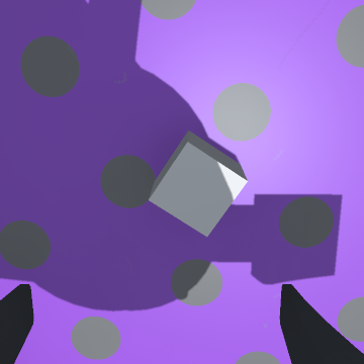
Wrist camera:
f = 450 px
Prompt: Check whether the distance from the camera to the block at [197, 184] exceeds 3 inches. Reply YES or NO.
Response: YES

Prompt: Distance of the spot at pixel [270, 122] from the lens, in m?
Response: approximately 0.150 meters

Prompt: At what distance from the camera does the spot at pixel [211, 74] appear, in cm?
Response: approximately 14.6 centimeters

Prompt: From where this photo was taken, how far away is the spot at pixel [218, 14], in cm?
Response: approximately 14.1 centimeters

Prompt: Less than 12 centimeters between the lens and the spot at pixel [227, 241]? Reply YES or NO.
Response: NO

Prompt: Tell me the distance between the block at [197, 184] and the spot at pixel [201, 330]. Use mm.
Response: approximately 68 millimeters

